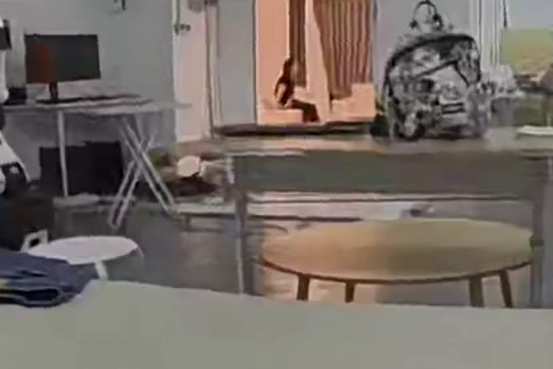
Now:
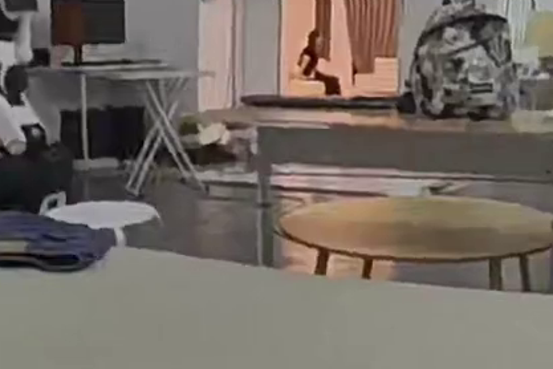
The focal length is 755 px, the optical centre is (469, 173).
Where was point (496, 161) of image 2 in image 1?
[473, 180]
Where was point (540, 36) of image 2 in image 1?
[514, 54]
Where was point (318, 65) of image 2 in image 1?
[295, 93]
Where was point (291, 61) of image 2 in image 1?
[266, 90]
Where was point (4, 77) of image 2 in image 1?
out of view
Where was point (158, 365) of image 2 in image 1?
out of view
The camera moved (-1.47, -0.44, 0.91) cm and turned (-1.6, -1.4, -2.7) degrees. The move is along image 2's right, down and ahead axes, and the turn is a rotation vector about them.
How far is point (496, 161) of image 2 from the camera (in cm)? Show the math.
Same point in image 1: (473, 180)
Lens distortion: small
Corrected for the turn = (473, 180) rotated by (1.6, 1.4, 2.7) degrees = (492, 160)
Shift in x = 492 - 496 = -4 px, too small to triangulate
Depth by eye ~ 167.2 cm
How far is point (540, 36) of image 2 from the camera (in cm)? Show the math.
Same point in image 1: (514, 54)
Lens distortion: small
Corrected for the turn = (514, 54) rotated by (1.6, 1.4, 2.7) degrees = (539, 35)
Shift in x = 539 - 540 = -1 px, too small to triangulate
Depth by eye ~ 772.6 cm
